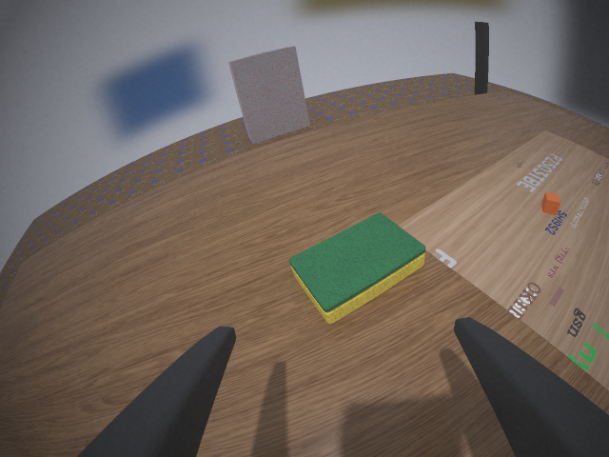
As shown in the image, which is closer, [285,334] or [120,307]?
[285,334]

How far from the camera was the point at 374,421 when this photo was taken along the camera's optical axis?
14.9 cm

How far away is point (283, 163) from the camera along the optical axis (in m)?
0.46

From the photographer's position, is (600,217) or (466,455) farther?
(600,217)

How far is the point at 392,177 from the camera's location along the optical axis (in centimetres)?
36.1

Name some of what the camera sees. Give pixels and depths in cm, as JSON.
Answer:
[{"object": "sponge", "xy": [357, 266], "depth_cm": 22.5}, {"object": "block", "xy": [551, 203], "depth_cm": 23.3}]

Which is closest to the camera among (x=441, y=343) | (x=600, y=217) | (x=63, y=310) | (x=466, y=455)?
(x=466, y=455)

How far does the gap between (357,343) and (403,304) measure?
2.00 inches

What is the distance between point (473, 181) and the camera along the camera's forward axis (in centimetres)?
31.9

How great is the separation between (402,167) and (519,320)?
0.873ft

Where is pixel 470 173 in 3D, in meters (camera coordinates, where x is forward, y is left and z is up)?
(0.334, -0.225, 0.076)

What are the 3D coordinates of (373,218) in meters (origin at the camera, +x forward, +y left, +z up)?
(0.266, -0.066, 0.010)

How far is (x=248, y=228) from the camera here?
33.7cm

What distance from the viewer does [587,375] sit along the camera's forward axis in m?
0.11

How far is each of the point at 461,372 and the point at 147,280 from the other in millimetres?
334

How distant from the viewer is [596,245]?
187mm

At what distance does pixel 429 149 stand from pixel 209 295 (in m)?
0.38

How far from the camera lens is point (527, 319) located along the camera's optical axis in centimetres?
16.6
